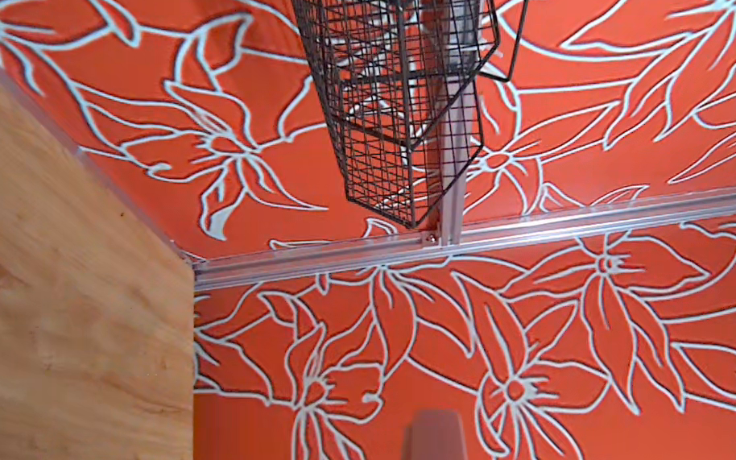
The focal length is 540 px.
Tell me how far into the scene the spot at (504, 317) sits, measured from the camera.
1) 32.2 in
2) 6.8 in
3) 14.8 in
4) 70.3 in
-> 1
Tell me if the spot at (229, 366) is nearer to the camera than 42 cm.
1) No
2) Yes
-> 1
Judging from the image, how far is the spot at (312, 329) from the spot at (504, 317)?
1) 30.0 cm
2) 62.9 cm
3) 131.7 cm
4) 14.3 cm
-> 1
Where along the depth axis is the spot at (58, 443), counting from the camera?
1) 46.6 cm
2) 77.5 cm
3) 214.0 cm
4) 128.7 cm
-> 1
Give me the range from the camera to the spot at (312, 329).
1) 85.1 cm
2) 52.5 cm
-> 1
